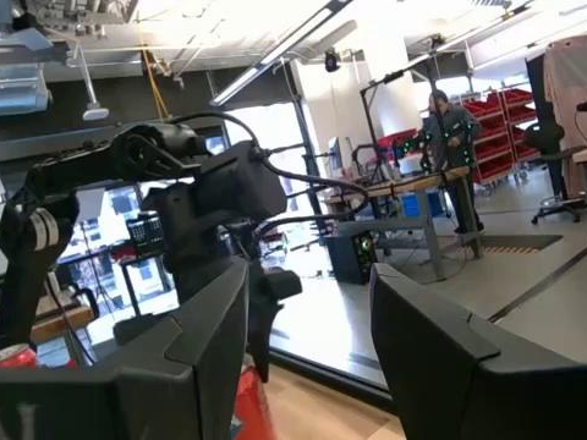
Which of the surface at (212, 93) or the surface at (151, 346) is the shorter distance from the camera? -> the surface at (151, 346)
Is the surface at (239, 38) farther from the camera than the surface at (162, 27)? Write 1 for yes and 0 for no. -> 1
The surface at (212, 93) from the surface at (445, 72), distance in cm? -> 283 cm
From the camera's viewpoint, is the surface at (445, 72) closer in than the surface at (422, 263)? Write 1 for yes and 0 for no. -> 0
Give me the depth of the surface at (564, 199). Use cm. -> 378 cm
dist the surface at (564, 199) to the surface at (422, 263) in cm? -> 152 cm
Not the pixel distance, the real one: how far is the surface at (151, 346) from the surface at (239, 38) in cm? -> 468 cm
